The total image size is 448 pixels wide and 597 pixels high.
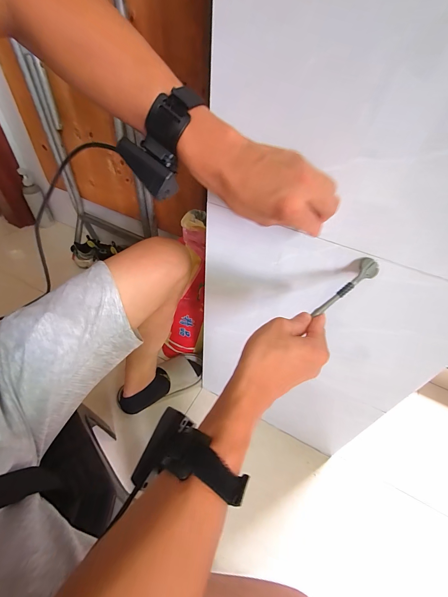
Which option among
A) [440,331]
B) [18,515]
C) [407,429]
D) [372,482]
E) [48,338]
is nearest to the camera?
[18,515]

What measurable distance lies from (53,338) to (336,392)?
0.512 m

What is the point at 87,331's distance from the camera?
429 mm

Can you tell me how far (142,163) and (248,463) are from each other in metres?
0.693

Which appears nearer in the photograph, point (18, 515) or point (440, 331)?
point (18, 515)

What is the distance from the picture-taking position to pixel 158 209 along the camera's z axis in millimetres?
858

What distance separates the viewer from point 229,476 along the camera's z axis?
20.4cm

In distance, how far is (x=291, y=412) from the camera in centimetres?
67.7

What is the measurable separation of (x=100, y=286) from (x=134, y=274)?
0.058m

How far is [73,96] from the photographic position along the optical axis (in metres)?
0.802

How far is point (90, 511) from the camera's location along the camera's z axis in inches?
15.27

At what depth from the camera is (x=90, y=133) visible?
872 millimetres

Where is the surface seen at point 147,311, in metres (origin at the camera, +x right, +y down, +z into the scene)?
(-0.138, 0.024, 0.488)

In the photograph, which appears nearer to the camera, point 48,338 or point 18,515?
point 18,515

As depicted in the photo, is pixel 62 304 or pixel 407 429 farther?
pixel 407 429

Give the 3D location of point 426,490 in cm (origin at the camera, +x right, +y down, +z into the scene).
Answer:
(50.9, 48.3, 68.3)

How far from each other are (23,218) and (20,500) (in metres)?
1.438

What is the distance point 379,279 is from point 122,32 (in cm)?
37.8

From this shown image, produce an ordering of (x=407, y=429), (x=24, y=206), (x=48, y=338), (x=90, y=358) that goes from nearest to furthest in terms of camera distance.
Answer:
(x=48, y=338) → (x=90, y=358) → (x=407, y=429) → (x=24, y=206)

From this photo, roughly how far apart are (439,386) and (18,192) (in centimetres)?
187.3

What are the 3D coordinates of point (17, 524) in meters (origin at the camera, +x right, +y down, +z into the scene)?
(-0.211, 0.230, 0.277)

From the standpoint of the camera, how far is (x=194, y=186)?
28.55 inches

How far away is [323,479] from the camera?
678mm
